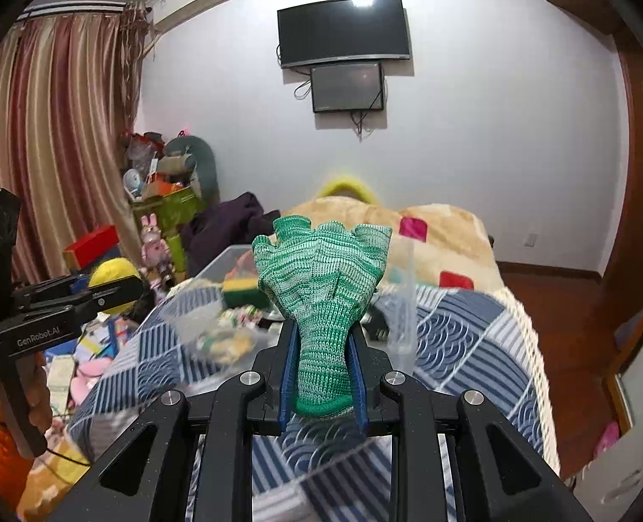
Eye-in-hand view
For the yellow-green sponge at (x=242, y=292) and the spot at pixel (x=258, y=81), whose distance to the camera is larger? spot at pixel (x=258, y=81)
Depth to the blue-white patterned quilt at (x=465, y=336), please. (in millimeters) 231
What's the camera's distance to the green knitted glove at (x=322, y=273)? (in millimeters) 115
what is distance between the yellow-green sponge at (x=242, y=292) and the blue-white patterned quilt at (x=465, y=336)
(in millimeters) 271
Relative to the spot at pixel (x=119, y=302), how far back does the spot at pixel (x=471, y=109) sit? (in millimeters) 956
